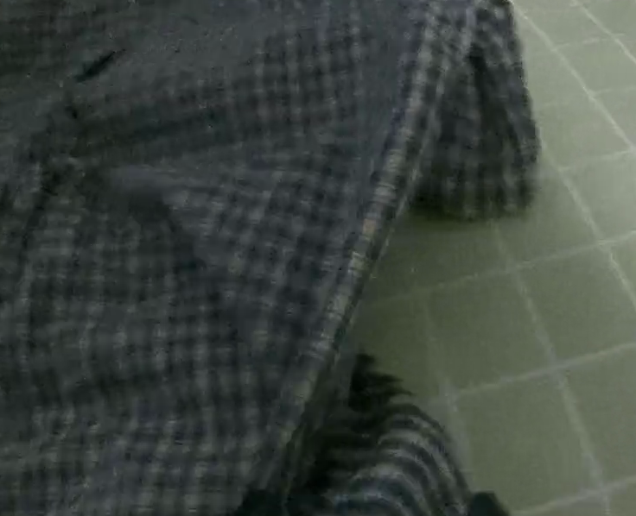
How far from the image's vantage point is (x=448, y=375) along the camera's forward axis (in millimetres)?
209

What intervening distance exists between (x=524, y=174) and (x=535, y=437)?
11.0 cm

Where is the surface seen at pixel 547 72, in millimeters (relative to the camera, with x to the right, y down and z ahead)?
(117, -101, 315)

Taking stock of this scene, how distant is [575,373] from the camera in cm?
19.8

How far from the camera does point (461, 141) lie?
0.238 metres

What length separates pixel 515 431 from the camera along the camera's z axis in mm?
190

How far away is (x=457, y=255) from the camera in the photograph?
0.244m

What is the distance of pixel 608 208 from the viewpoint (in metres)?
0.244

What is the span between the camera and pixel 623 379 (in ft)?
0.632

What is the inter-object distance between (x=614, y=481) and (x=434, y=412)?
0.203 feet

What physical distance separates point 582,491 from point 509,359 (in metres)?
0.053

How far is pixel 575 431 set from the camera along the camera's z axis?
184 mm

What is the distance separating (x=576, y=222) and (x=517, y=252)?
30 mm

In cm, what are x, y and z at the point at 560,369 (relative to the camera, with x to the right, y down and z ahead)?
(8.0, 3.6, 20.0)

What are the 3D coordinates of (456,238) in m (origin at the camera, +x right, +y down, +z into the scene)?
(0.054, -0.008, 0.250)

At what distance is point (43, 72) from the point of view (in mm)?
438

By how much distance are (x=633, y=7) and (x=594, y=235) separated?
0.201 metres
